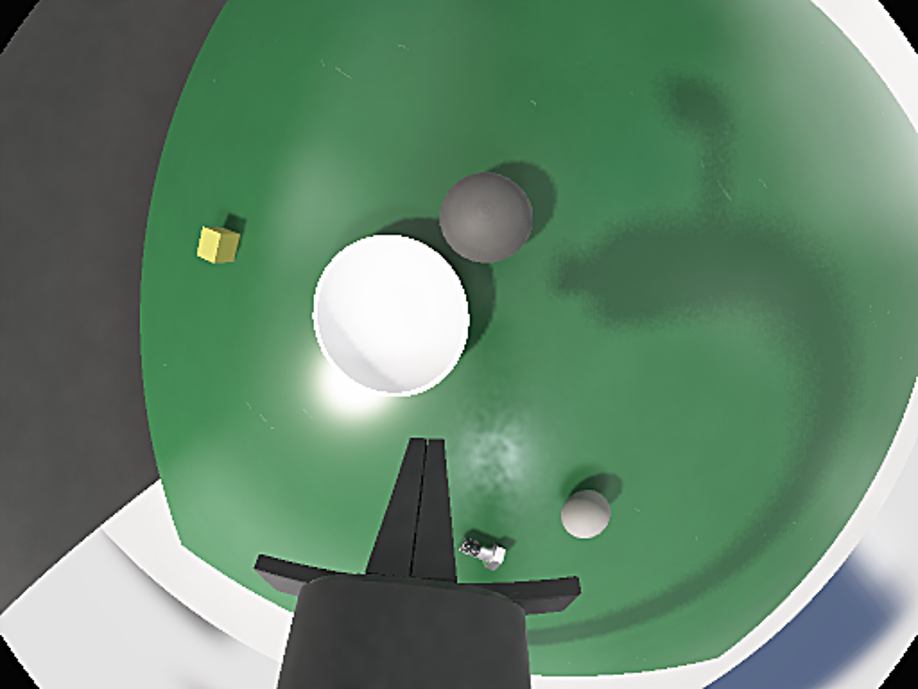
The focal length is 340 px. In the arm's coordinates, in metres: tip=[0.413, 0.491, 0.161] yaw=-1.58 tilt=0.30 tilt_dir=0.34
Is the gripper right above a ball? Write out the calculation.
Ball: pixel (486, 218)
Where the gripper would land: (460, 356)
Gap right in the image: about 0.017 m
Gap up in the image: about 0.093 m
Image right, in the arm's axes = (cos(yaw), sin(yaw)) = (cos(-1.58), sin(-1.58)) = (-0.009, -1.000)
Image up, in the arm's axes = (-sin(yaw), cos(yaw)) = (1.000, -0.009)
Move = gap right * image right + gap up * image up = 0.017 * (-0.009, -1.000) + 0.093 * (1.000, -0.009) = (0.093, -0.018) m
Target = tip + move = (0.413, 0.491) + (0.093, -0.018) = (0.506, 0.473) m
Distance to move = sqrt(0.093^2 + (-0.018)^2) = 0.095 m
Lined up (within 0.02 m)? 0.095 >= 0.02, so no
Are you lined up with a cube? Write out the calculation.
Cube: pixel (217, 244)
Where the gripper would land: (460, 356)
Gap right in the image: about -0.202 m
Gap up in the image: about 0.090 m
Image right, in the arm's axes = (cos(yaw), sin(yaw)) = (cos(-1.58), sin(-1.58)) = (-0.009, -1.000)
Image up, in the arm's axes = (-sin(yaw), cos(yaw)) = (1.000, -0.009)
Move = gap right * image right + gap up * image up = -0.202 * (-0.009, -1.000) + 0.090 * (1.000, -0.009) = (0.092, 0.201) m
Target = tip + move = (0.413, 0.491) + (0.092, 0.201) = (0.505, 0.692) m
Distance to move = sqrt(0.092^2 + 0.201^2) = 0.221 m
Lined up (within 0.02 m)? 0.221 >= 0.02, so no
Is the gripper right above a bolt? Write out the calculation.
Bolt: pixel (483, 551)
Where the gripper would land: (460, 356)
Gap right in the image: about 0.029 m
Gap up in the image: about -0.184 m
Image right, in the arm's axes = (cos(yaw), sin(yaw)) = (cos(-1.58), sin(-1.58)) = (-0.009, -1.000)
Image up, in the arm's axes = (-sin(yaw), cos(yaw)) = (1.000, -0.009)
Move = gap right * image right + gap up * image up = 0.029 * (-0.009, -1.000) + (-0.184) * (1.000, -0.009) = (-0.184, -0.027) m
Target = tip + move = (0.413, 0.491) + (-0.184, -0.027) = (0.229, 0.464) m
Distance to move = sqrt((-0.184)^2 + (-0.027)^2) = 0.186 m
Lined up (within 0.02 m)? 0.186 >= 0.02, so no
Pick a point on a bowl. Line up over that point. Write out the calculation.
Bowl: pixel (391, 316)
Where the gripper would land: (460, 356)
Gap right in the image: about -0.051 m
Gap up in the image: about 0.029 m
Image right, in the arm's axes = (cos(yaw), sin(yaw)) = (cos(-1.58), sin(-1.58)) = (-0.009, -1.000)
Image up, in the arm's axes = (-sin(yaw), cos(yaw)) = (1.000, -0.009)
Move = gap right * image right + gap up * image up = -0.051 * (-0.009, -1.000) + 0.029 * (1.000, -0.009) = (0.029, 0.051) m
Target = tip + move = (0.413, 0.491) + (0.029, 0.051) = (0.442, 0.542) m
Distance to move = sqrt(0.029^2 + 0.051^2) = 0.059 m
Already lined up (within 0.02 m)? 0.059 >= 0.02, so no
